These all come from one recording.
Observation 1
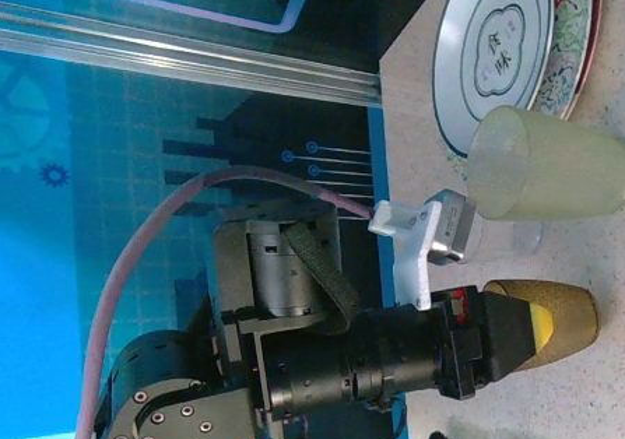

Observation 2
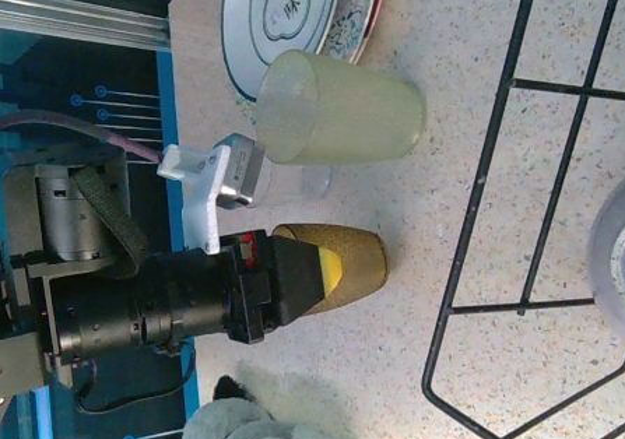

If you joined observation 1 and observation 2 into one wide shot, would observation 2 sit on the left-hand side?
No.
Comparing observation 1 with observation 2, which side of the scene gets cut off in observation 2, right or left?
Left.
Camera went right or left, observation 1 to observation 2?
Right.
